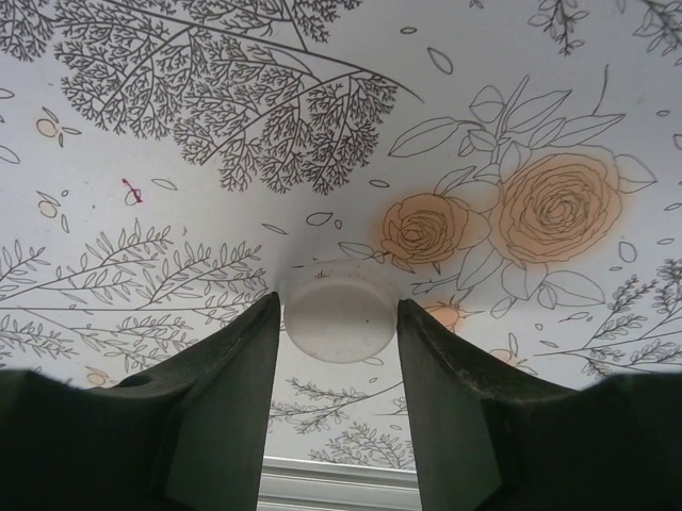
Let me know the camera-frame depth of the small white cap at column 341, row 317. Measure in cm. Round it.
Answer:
14 cm
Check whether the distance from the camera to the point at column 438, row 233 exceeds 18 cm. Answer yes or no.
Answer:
no
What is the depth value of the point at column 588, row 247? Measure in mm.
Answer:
136 mm
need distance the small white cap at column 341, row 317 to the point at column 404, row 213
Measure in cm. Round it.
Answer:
4 cm
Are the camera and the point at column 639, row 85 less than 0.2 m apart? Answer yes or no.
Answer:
yes
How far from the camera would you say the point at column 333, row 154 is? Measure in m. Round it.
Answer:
0.12 m
